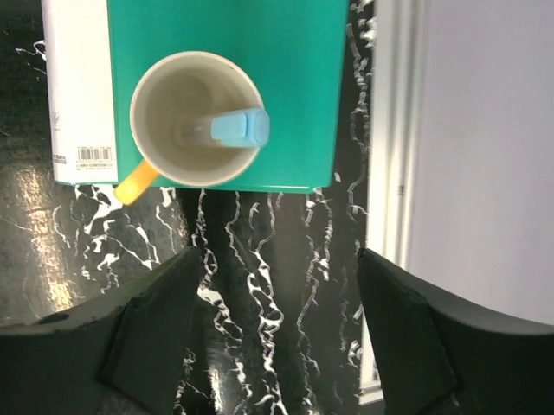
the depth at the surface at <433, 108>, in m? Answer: 0.380 m.
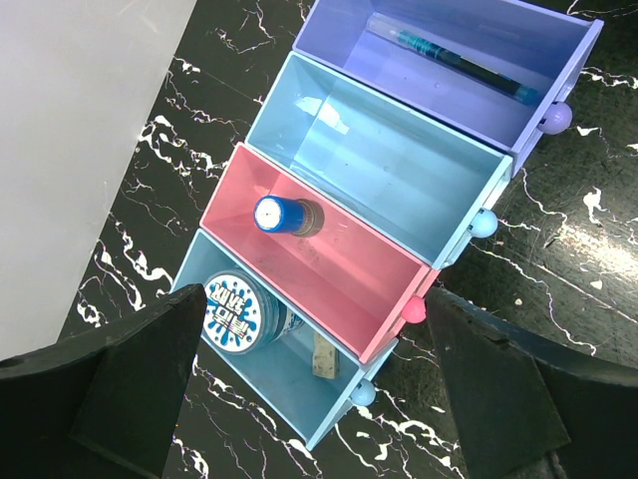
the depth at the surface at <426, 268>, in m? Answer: 0.227 m.
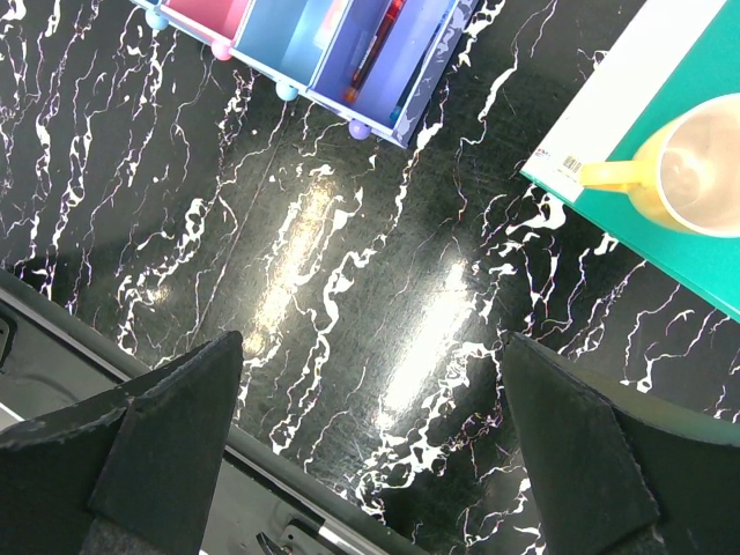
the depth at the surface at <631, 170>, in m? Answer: 0.276 m.
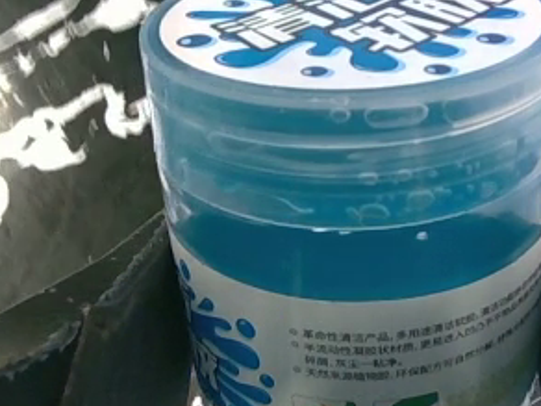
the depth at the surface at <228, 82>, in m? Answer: 0.087 m.
